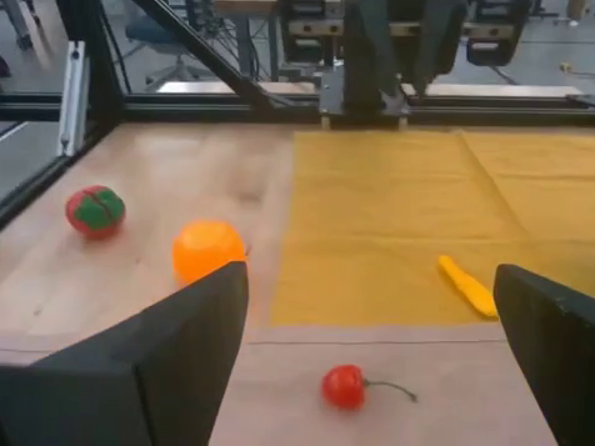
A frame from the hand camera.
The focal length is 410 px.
1. How far is the orange ball located at column 209, row 245 displaced sideways from the gripper fingers? Use a full sentence.
The side offset from the fingertips to the orange ball located at column 209, row 245 works out to 10.1 cm to the left.
2. Along the gripper's axis, how far is the orange ball located at column 209, row 245 ahead of the jaws? Use a full sentence.
Measured along the approach axis, the fingertips are short of the orange ball located at column 209, row 245 by 16.8 cm.
3. How far forward until the jaws are level with the stem located at column 368, row 382? Use a full sentence.
The forward distance from the fingertips along the approach axis to the stem located at column 368, row 382 is 9.8 cm.
4. To point directly at the stem located at column 368, row 382, which way does the arm need to shift in the wrist camera view, upward or downward? Use a full sentence.
Going by the hand-eye camera, the hand must shift toward the stem located at column 368, row 382 down.
